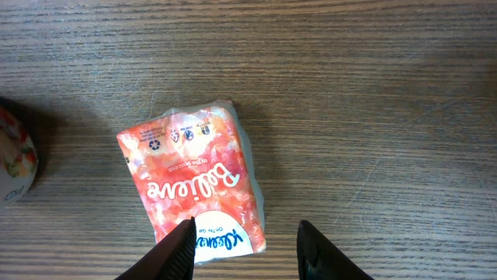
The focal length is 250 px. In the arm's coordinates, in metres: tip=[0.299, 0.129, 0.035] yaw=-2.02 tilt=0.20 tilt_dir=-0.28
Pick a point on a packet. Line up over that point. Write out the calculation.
Packet: pixel (187, 152)
Where the gripper would land: (247, 206)
Error right in the image: about -0.027 m
Error up in the image: about 0.024 m
Image right, in the arm's axes = (cos(yaw), sin(yaw)) = (cos(-2.02), sin(-2.02)) = (-0.434, -0.901)
Image up, in the arm's axes = (-sin(yaw), cos(yaw)) = (0.901, -0.434)
Move = error right * image right + error up * image up = -0.027 * (-0.434, -0.901) + 0.024 * (0.901, -0.434) = (0.033, 0.014) m
Target = tip + move = (0.299, 0.129) + (0.033, 0.014) = (0.332, 0.143) m
Distance to move = sqrt(0.033^2 + 0.014^2) = 0.036 m
Already lined up (within 0.02 m)? 0.036 >= 0.02, so no
